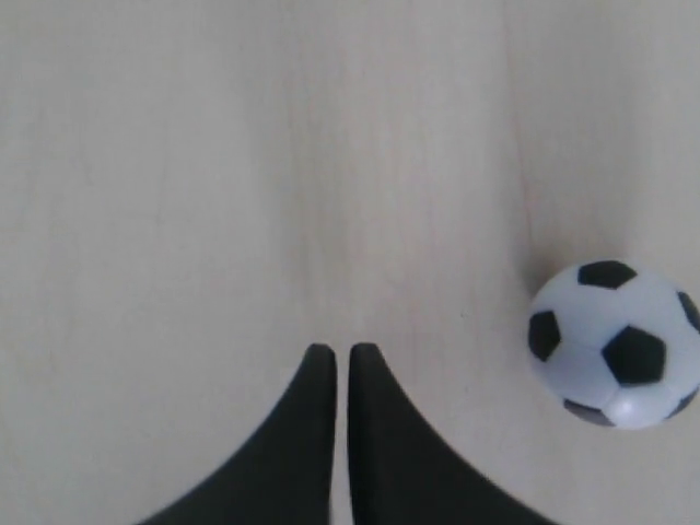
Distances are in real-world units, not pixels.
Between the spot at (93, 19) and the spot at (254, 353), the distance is 0.09 metres.
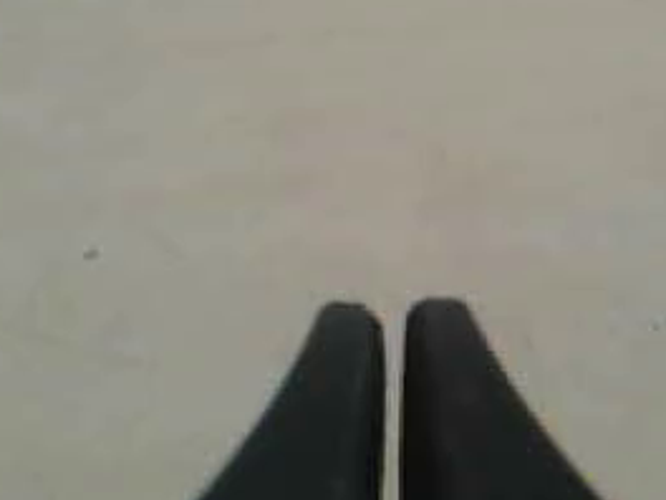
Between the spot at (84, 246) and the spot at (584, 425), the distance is 0.17 metres.
